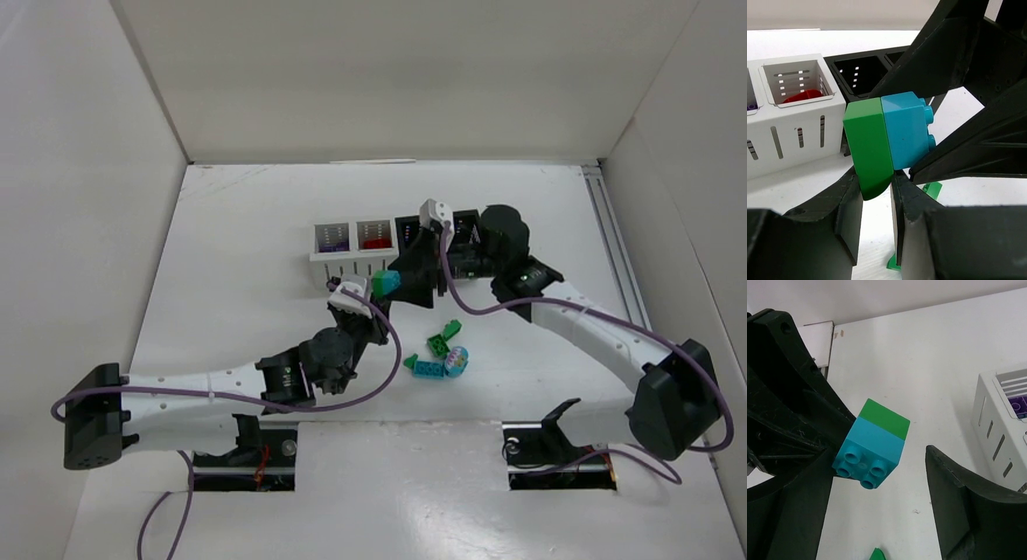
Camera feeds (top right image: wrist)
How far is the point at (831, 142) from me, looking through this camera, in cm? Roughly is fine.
about 36 centimetres
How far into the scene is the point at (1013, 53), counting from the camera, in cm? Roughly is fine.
about 13 centimetres
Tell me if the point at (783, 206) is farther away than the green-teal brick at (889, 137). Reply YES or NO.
YES
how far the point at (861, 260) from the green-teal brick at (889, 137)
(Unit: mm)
about 266 millimetres
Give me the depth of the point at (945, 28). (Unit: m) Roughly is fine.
about 0.13 metres
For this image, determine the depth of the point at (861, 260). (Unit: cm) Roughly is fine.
about 31 centimetres
